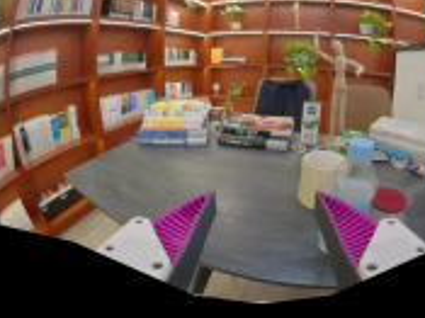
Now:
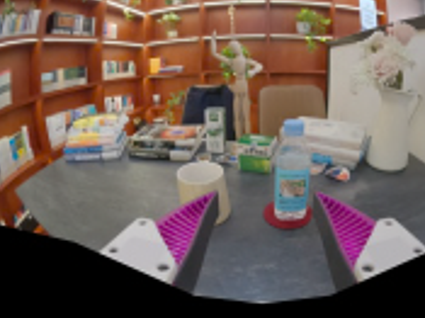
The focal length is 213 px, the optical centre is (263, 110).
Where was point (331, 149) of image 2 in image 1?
[413, 147]
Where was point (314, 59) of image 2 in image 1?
[376, 60]
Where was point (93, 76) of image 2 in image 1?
[153, 61]
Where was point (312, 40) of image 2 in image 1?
[374, 41]
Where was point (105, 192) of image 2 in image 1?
[202, 179]
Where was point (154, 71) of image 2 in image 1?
[215, 61]
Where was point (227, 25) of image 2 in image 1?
[291, 21]
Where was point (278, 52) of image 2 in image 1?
hidden
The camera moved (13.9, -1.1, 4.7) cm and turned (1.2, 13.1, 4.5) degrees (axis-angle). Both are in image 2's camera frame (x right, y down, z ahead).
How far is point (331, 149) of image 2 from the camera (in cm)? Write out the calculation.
In image 1: (413, 147)
Lens distortion: too large to triangulate
Depth by eye ≈ 52.0 cm
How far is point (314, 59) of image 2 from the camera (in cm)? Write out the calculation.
In image 1: (376, 60)
Lens distortion: too large to triangulate
Depth by eye ≈ 254.3 cm
